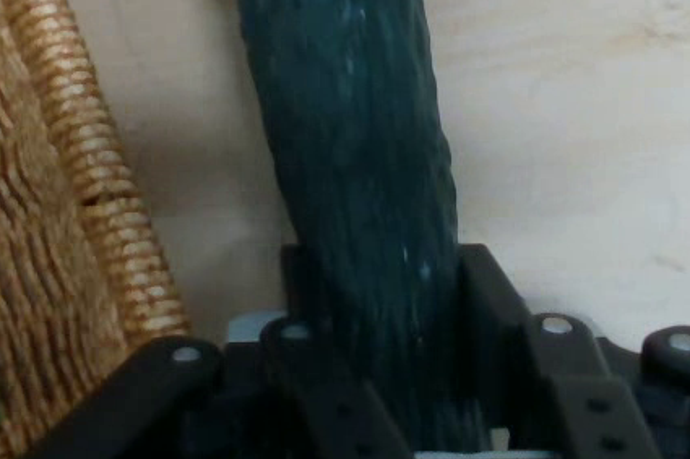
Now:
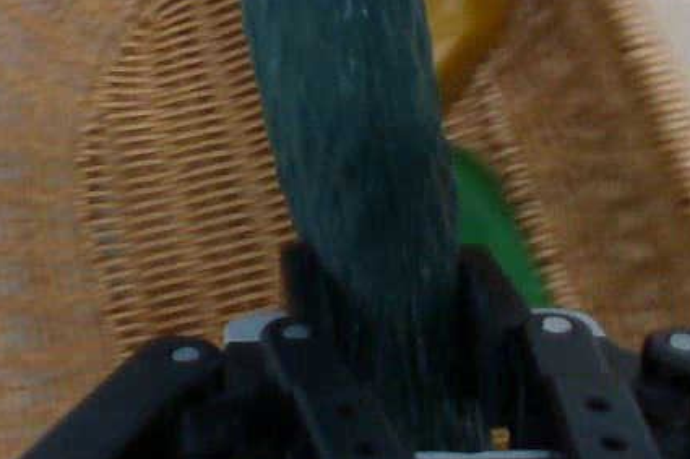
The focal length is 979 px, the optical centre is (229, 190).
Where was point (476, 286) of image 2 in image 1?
on the gripper
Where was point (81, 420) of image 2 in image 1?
on the gripper
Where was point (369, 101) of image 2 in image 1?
moved
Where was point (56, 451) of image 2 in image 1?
on the gripper
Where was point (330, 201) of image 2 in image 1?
moved
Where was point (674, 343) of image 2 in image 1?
on the gripper
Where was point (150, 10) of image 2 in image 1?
out of view
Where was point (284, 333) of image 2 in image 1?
on the gripper
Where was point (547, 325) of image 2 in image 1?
on the gripper
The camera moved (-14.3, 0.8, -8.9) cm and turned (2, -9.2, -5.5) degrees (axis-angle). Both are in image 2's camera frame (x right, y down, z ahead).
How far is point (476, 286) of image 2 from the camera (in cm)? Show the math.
In image 1: it moves with the camera, so can't triangulate
Depth by eye ≈ 17.1 cm
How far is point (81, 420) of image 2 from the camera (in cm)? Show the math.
In image 1: it moves with the camera, so can't triangulate
Depth by eye ≈ 12.9 cm
